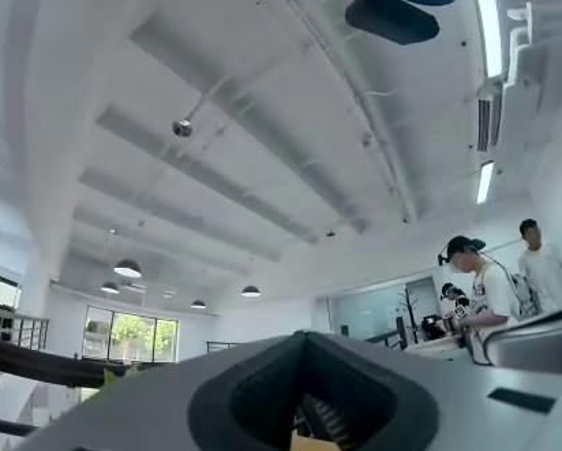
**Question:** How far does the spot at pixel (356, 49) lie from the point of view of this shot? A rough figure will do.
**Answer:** roughly 1.6m

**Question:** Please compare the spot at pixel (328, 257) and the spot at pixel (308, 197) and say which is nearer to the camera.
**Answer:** the spot at pixel (308, 197)

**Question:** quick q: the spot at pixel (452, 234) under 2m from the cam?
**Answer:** no

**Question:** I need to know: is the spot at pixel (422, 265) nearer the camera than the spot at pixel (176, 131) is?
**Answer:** no

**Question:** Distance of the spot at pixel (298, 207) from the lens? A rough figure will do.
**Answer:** roughly 4.3m

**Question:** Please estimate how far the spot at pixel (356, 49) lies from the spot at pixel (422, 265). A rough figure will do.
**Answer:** roughly 4.1m

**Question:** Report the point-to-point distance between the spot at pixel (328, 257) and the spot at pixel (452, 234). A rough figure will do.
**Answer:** roughly 3.0m

